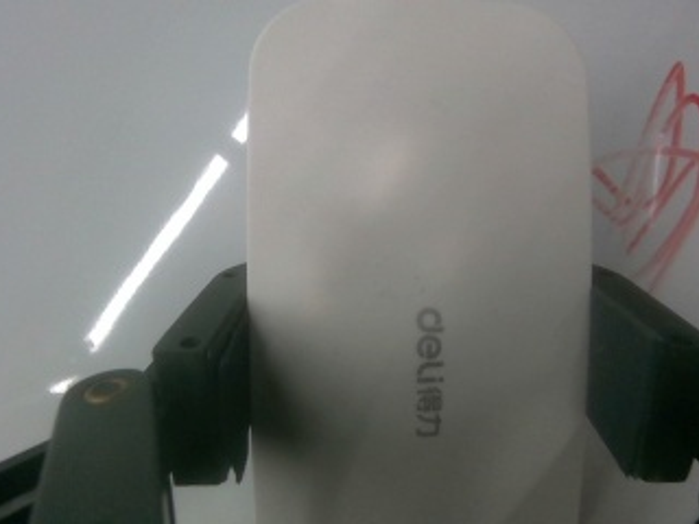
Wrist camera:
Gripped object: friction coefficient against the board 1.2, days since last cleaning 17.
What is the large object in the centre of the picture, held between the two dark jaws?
A whiteboard eraser
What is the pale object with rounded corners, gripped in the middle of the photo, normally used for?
It is normally used for wiping marker ink off a whiteboard.
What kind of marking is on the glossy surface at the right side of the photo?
There is a messy scribble of looping red lines.
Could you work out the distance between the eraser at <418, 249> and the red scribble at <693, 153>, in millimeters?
Approximately 84 mm
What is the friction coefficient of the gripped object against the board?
Its friction coefficient against the board is 1.2.
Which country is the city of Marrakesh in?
Marrakesh is in Morocco.
